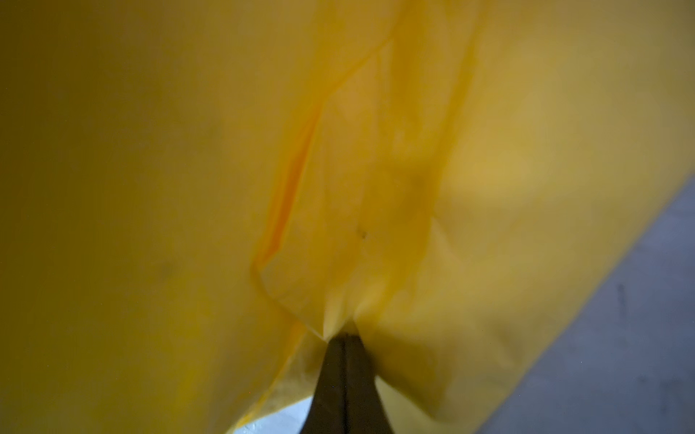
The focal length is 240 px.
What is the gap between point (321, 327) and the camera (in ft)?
0.333

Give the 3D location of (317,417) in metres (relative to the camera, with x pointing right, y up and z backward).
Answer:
(-0.006, -0.047, -0.059)

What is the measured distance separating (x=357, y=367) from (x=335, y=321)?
0.084 feet

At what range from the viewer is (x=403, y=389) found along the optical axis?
0.087m

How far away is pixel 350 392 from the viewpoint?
0.220 ft

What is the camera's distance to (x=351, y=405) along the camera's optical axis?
0.063m

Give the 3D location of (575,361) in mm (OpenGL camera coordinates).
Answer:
(68, -41, -71)

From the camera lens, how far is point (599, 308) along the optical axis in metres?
0.068

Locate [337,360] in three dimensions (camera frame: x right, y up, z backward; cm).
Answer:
(-0.2, -4.6, -7.9)

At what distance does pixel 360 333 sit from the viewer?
0.093 metres

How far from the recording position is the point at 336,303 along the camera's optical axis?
0.099 m

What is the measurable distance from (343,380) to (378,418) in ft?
0.051

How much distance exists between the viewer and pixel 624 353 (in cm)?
6.4

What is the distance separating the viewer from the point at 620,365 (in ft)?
0.213
